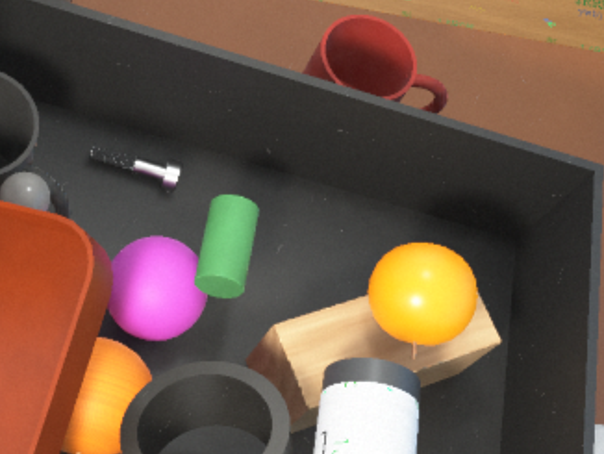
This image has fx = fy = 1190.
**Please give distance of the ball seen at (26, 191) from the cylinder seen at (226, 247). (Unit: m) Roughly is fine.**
Around 0.13 m.

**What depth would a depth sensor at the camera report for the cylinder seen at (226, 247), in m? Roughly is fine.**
Around 0.74 m.

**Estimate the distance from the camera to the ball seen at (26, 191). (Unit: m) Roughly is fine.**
Around 0.69 m.

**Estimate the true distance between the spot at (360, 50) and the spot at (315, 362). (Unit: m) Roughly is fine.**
Around 0.26 m.

